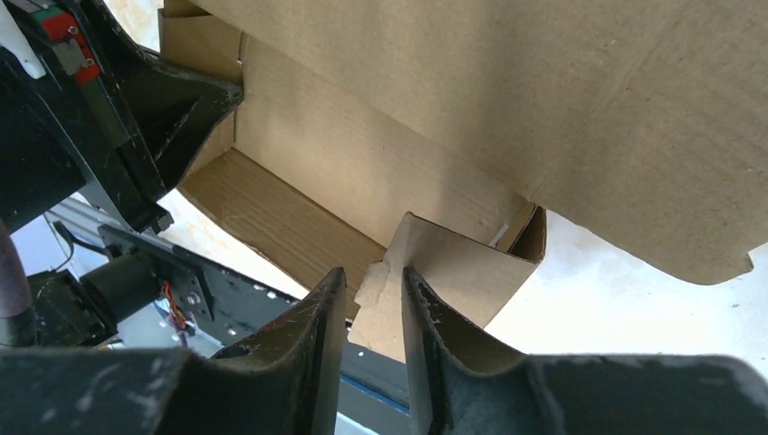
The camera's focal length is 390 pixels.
### Which side of the cardboard at column 596, row 99 do I nudge, right or left, so it ends up farther from the middle of the image?
Left

### Suppose someone pokes the cardboard at column 596, row 99 so it slides right in the picture; does it go toward the centre or away from the centre of the frame?
Away from the centre

